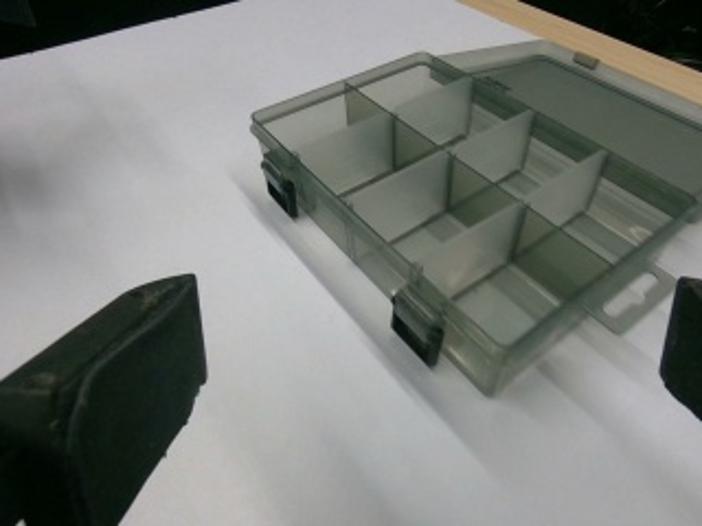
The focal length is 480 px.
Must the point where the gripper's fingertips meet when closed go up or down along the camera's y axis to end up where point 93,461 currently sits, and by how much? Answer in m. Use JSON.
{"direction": "down", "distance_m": 0.017}

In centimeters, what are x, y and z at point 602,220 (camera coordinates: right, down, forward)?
(13.8, -2.4, 25.0)

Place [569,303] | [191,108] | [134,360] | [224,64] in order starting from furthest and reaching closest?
[224,64]
[191,108]
[569,303]
[134,360]

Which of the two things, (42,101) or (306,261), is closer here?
(306,261)

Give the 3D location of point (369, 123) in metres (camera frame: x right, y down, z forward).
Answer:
(0.011, -0.076, 0.260)

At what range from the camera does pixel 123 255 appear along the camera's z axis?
26.4cm

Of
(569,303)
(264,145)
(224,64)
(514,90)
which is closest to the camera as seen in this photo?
(569,303)

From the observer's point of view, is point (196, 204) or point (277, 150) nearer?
point (277, 150)

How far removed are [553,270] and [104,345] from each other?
0.20 m

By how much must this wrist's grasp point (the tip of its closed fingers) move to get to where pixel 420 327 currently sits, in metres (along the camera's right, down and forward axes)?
(0.009, 0.020, 0.078)

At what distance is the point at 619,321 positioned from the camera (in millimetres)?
170

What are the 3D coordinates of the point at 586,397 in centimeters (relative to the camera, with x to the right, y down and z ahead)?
(9.7, 5.6, 18.8)

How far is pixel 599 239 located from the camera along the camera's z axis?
24.3cm

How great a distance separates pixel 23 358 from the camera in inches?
8.82

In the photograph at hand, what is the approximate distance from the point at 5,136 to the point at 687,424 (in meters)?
0.44

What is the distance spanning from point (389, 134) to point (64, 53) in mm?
334

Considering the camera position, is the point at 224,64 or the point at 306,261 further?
the point at 224,64

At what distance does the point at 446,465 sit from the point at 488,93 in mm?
213

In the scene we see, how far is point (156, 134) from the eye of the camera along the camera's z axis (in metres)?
0.34

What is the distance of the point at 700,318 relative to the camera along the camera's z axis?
2.95 inches

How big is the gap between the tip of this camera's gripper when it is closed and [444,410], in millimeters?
98

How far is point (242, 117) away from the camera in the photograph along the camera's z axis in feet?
1.15

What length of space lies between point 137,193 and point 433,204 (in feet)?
0.59

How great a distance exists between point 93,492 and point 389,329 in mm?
167

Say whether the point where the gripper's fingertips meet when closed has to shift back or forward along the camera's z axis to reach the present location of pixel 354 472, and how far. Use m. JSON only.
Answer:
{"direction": "forward", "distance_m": 0.067}

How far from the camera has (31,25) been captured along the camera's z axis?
277mm

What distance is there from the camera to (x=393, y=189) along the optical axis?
0.23 metres
